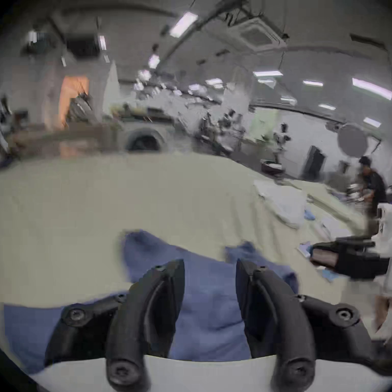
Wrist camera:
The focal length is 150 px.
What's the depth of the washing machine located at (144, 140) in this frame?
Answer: About 136.5 centimetres.
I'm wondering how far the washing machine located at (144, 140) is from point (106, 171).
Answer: About 95.2 centimetres.
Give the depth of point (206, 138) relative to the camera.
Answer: About 651.8 centimetres.
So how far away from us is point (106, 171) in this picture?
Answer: About 54.5 centimetres.
